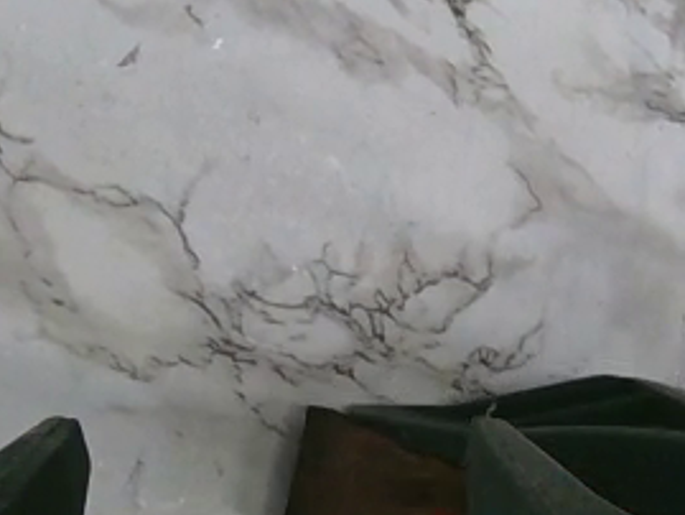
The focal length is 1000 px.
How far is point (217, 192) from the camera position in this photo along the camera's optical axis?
0.255m

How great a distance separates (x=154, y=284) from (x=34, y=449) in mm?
123

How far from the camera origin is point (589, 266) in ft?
1.016

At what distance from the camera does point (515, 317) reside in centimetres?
29.9

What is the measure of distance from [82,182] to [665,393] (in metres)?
0.156

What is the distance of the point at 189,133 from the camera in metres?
0.250

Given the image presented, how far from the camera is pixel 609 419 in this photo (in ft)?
0.849

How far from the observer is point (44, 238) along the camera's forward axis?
0.236 m

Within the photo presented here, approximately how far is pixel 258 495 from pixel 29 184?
0.330 feet

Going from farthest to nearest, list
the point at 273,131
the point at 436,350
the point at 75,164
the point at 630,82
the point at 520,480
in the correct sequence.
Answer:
the point at 630,82 > the point at 436,350 > the point at 273,131 > the point at 75,164 > the point at 520,480

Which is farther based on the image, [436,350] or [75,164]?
[436,350]

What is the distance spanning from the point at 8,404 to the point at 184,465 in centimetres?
4.8

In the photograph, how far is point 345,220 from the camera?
271 millimetres

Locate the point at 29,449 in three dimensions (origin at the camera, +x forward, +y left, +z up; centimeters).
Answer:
(12.8, 4.1, -2.5)

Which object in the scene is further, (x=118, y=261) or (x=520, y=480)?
(x=118, y=261)

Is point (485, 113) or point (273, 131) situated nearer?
point (273, 131)

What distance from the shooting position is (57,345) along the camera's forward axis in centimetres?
23.9

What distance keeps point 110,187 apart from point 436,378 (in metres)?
0.108

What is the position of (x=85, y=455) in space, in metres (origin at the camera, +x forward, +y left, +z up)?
(0.150, 0.039, -0.030)

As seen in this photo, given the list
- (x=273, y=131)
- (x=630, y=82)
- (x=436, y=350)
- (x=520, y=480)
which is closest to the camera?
(x=520, y=480)

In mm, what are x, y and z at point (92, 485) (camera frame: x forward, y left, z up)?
(245, 63, -57)

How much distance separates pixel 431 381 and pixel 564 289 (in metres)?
0.053

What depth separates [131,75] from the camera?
9.57 inches
